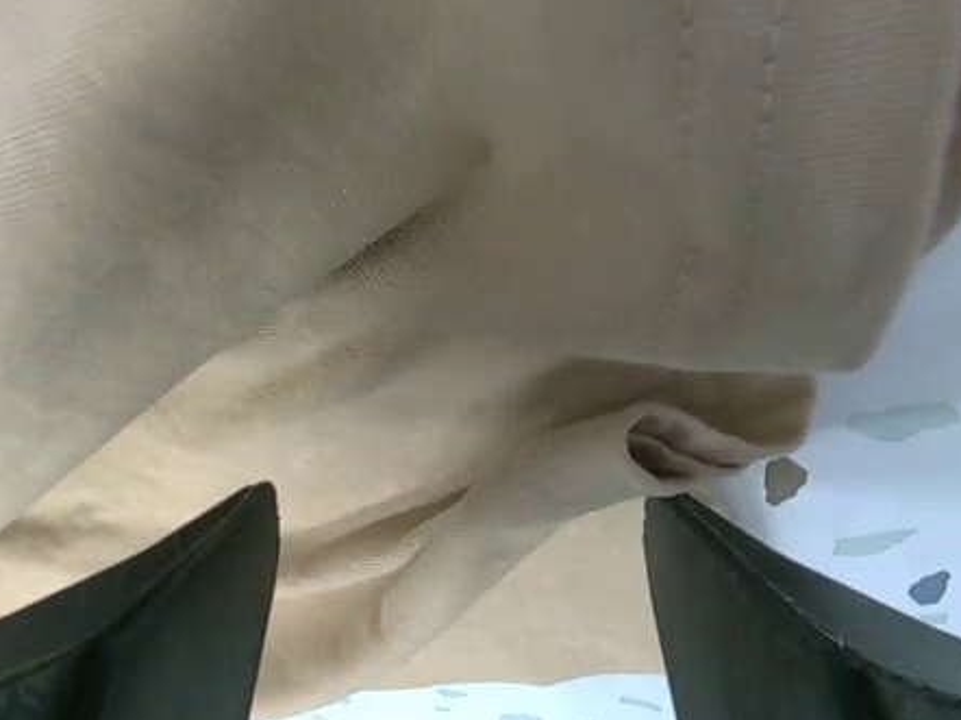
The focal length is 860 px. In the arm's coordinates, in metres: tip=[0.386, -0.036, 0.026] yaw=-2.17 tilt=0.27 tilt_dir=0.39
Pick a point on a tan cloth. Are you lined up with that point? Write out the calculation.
Tan cloth: pixel (446, 196)
Going straight down, the gripper lands at: (477, 439)
Error right in the picture ~ -0.003 m
Error up in the picture ~ 0.055 m
Picture right, in the arm's axes = (cos(yaw), sin(yaw)) = (cos(-2.17), sin(-2.17)) = (-0.564, -0.826)
Picture up, in the arm's axes = (-sin(yaw), cos(yaw)) = (0.826, -0.564)
Move = error right * picture right + error up * picture up = -0.003 * (-0.564, -0.826) + 0.055 * (0.826, -0.564) = (0.047, -0.029) m
Goal = tip + move = (0.386, -0.036) + (0.047, -0.029) = (0.433, -0.065) m
Length of the move = sqrt(0.047**2 + (-0.029)**2) = 0.055 m
Lined up (within 0.02 m)? 0.055 >= 0.02, so no
